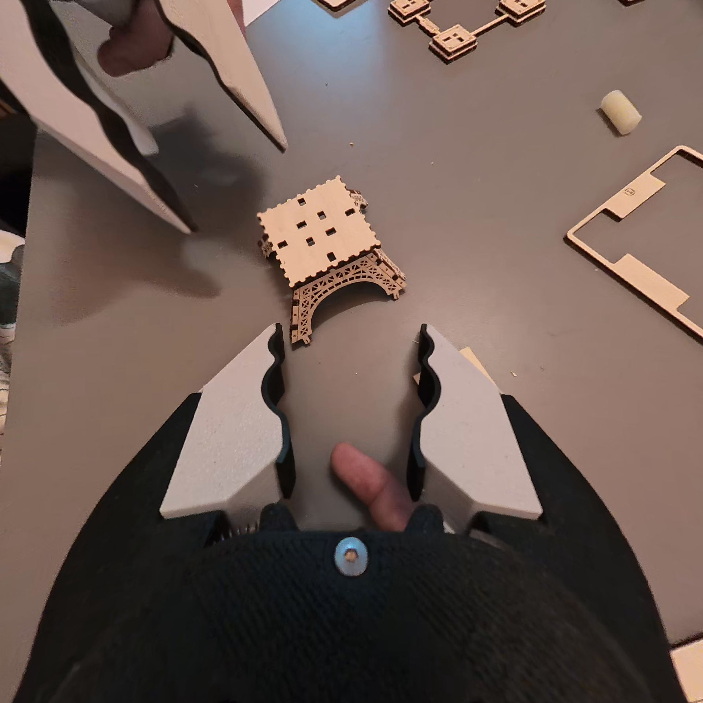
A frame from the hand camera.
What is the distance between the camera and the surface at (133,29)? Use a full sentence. The distance between the lens and the surface at (133,29) is 14.5 cm.
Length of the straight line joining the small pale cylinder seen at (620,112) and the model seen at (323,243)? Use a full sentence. Measured in 3D, the distance from the small pale cylinder seen at (620,112) to the model seen at (323,243) is 19.4 cm.
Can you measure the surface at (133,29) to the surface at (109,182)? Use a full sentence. Measured in 3D, the distance from the surface at (133,29) to the surface at (109,182) is 11.1 cm.
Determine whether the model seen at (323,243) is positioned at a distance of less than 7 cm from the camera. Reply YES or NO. NO
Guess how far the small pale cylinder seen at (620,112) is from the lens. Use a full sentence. The small pale cylinder seen at (620,112) appears at a camera distance of 17.2 cm.
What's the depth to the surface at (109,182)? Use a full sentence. From where the picture was taken, the surface at (109,182) is about 22.1 cm away.
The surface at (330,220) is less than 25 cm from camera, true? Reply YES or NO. YES
